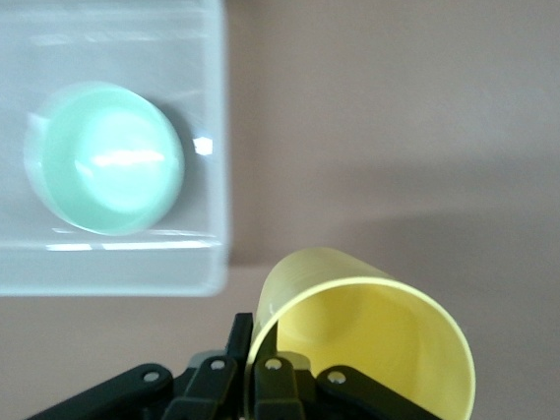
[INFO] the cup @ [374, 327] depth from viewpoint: 192 mm.
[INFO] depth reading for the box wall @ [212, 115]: 344 mm.
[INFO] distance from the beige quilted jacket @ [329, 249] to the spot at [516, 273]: No beige quilted jacket in view.
